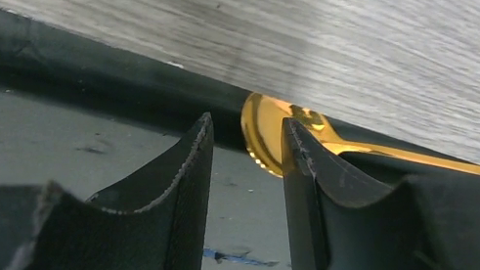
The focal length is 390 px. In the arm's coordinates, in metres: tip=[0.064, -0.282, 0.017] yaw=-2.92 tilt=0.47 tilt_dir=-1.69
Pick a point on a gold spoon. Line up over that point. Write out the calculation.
Gold spoon: at (264, 112)
Spot straight below the gripper: (247, 119)
Offset right in the picture ≈ 0.008 m
Offset up in the picture ≈ 0.002 m
Picture right, in the arm's axes = (cos(yaw), sin(yaw)) = (cos(-2.92), sin(-2.92)) = (-0.976, -0.220)
Picture up, in the arm's axes = (-sin(yaw), cos(yaw)) = (0.220, -0.976)
Move = offset right × picture right + offset up × picture up = 0.008 × (-0.976, -0.220) + 0.002 × (0.220, -0.976) = (-0.007, -0.004) m
Goal = tip + move = (0.064, -0.282) + (-0.007, -0.004) = (0.057, -0.286) m
Length of the move = √((-0.007)² + (-0.004)²) = 0.008 m
Already lined up (within 0.02 m)? 0.008 < 0.02, so yes
